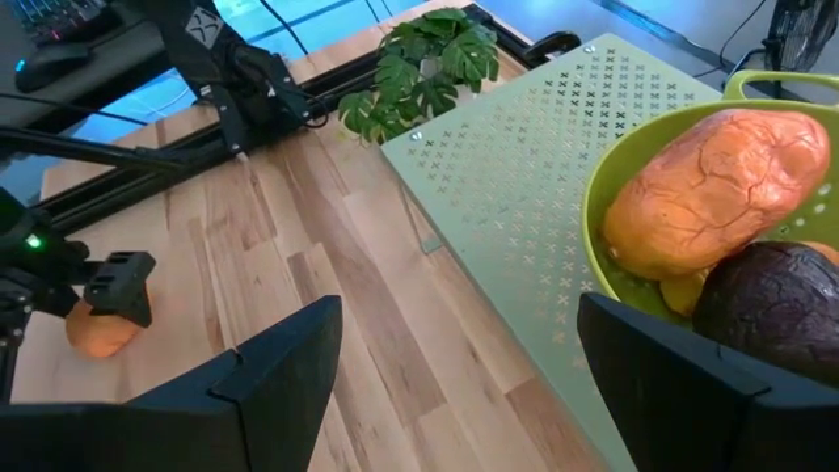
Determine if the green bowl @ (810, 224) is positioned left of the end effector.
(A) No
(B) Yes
(A)
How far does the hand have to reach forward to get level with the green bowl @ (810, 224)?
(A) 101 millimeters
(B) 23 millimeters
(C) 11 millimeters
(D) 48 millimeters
(A)
